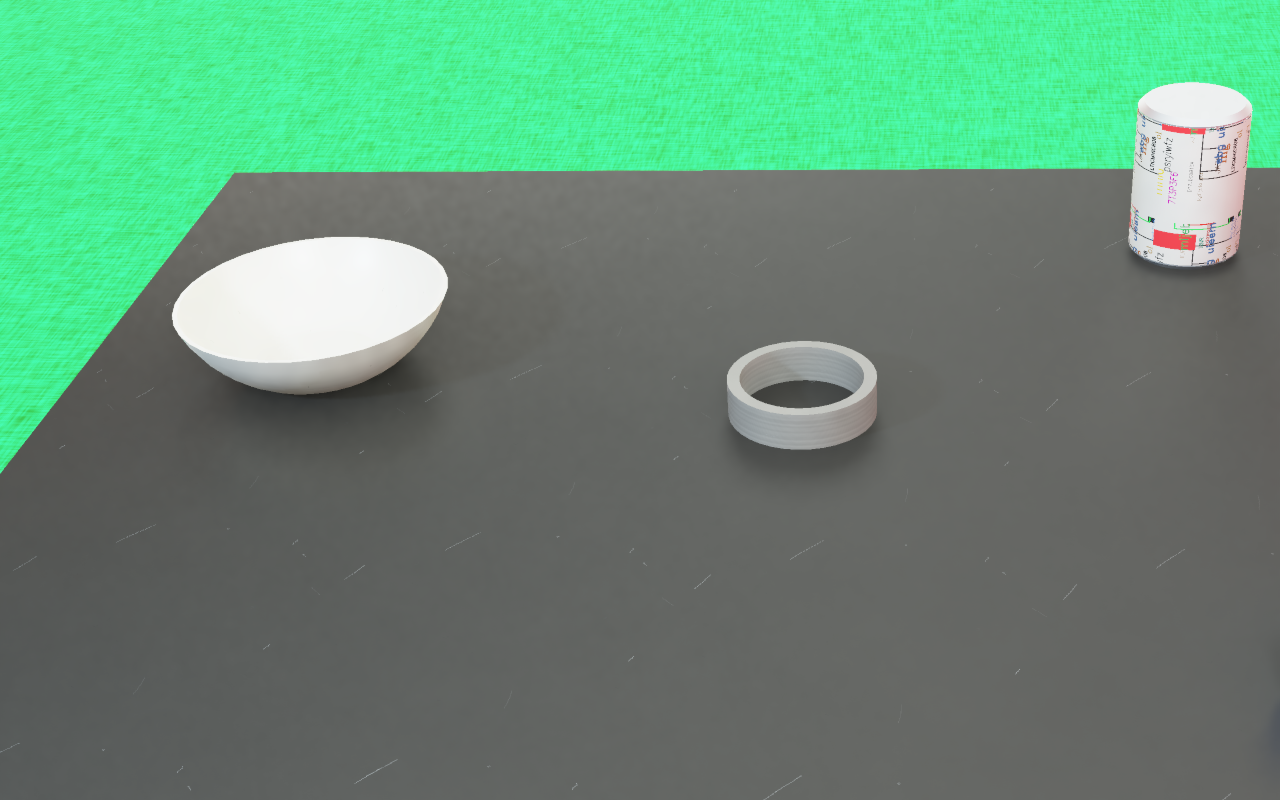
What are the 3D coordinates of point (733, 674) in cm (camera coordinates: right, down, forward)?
(4.7, 13.8, 96.8)

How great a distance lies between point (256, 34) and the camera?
4.377 metres

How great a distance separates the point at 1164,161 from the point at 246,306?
625 mm

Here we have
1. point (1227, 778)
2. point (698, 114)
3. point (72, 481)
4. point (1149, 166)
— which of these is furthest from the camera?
point (698, 114)

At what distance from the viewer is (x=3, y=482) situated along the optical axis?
3.853 feet

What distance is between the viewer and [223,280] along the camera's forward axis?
4.278 feet

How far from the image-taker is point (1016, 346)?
48.85 inches

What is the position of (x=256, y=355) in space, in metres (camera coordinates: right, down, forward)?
(-0.256, -0.030, 1.286)

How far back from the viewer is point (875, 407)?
117.0cm

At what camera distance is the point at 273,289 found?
132.3 centimetres

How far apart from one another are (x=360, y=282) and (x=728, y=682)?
48.9 cm

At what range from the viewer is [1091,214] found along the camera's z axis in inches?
55.27

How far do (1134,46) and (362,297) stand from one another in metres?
2.970

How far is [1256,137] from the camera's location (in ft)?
11.542

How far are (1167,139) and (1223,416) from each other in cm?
22.1

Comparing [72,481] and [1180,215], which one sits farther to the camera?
[1180,215]

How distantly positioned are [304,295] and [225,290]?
5.5 centimetres

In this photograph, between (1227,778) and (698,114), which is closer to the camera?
(1227,778)

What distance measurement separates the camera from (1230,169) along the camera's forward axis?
4.206 feet

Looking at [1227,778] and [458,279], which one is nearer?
[1227,778]

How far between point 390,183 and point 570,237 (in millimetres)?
190

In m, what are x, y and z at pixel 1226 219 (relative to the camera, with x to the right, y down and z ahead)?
(0.396, -0.122, 1.301)

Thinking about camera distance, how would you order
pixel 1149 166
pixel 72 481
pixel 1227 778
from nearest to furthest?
pixel 1227 778 < pixel 72 481 < pixel 1149 166
